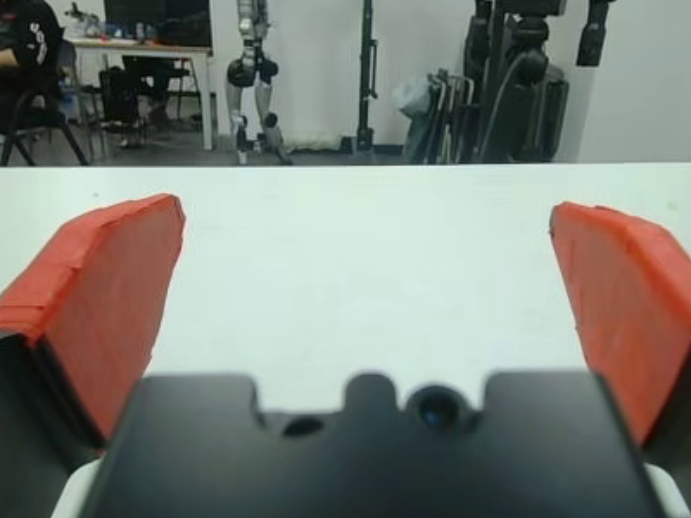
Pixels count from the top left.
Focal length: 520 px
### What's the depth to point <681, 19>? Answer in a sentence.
From the lens, point <681, 19> is about 7.2 feet away.

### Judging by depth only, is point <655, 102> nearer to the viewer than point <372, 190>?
No.

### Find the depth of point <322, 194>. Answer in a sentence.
Measured from the camera, point <322, 194> is 1.8 feet away.

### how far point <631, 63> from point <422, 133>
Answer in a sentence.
The estimated distance from point <422, 133> to point <631, 63> is 3.4 feet.

